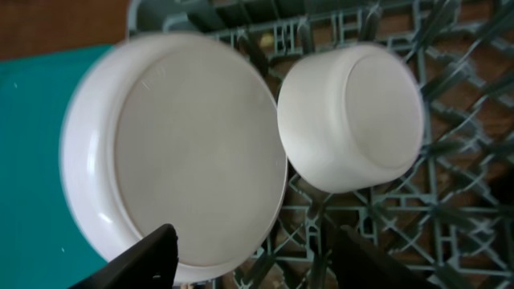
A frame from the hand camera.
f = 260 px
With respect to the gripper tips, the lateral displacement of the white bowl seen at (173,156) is 5.0 centimetres to the left.
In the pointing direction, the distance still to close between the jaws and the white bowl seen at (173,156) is 6.9 centimetres.
